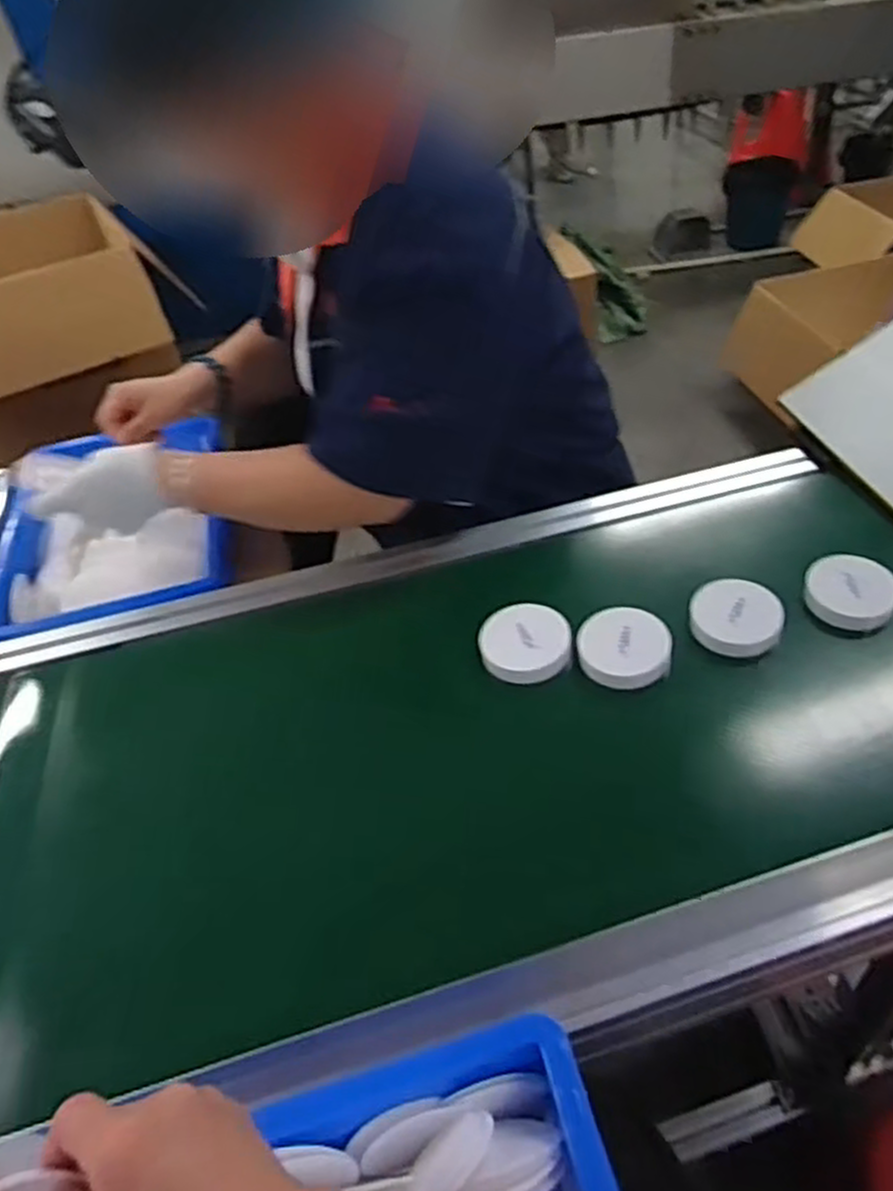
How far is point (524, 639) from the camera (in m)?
0.670
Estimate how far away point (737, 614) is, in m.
0.669
